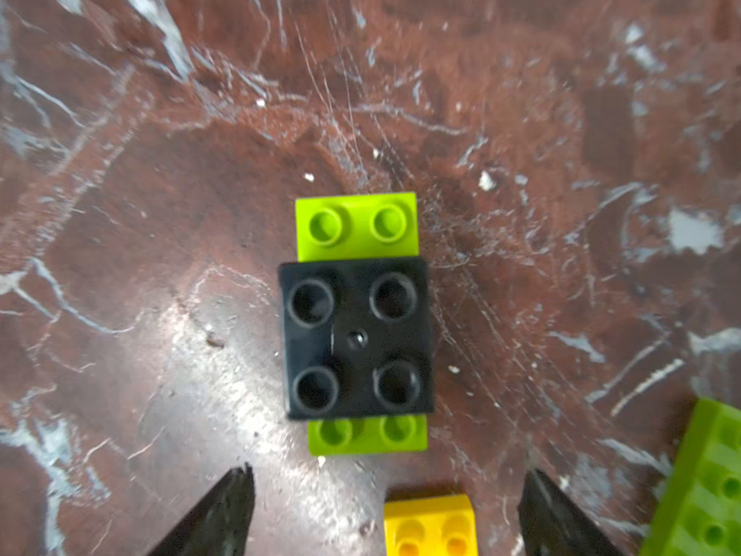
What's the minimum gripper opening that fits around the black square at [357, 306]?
3.0 centimeters.
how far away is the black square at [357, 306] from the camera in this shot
7.4 centimeters.
